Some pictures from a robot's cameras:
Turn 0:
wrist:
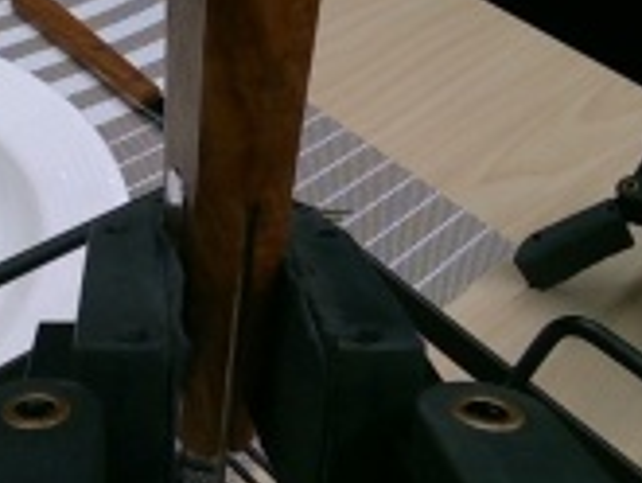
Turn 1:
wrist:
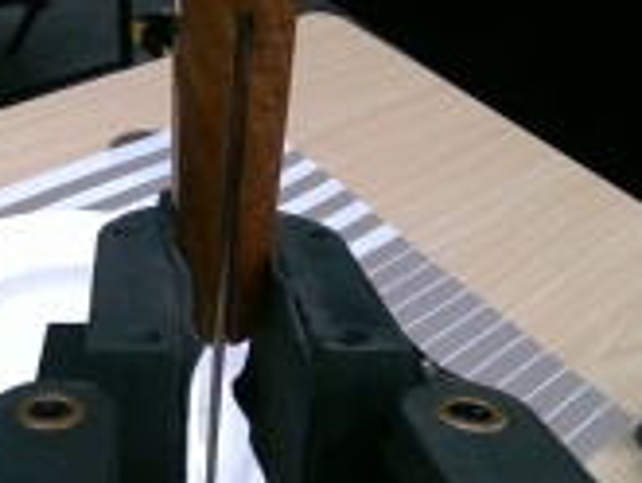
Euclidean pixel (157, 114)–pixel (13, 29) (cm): 128
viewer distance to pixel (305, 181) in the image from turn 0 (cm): 36
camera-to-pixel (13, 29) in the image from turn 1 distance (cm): 166
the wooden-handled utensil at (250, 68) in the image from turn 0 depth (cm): 8
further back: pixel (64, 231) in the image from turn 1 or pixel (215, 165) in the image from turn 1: pixel (64, 231) in the image from turn 1
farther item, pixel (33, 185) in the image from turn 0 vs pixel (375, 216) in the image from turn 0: pixel (375, 216) in the image from turn 0
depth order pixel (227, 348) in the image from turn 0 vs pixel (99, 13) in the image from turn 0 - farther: pixel (99, 13) in the image from turn 0
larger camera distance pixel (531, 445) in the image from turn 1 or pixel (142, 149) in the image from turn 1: pixel (142, 149) in the image from turn 1
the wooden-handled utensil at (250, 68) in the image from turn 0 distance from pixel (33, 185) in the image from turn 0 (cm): 22
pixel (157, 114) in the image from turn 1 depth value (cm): 54
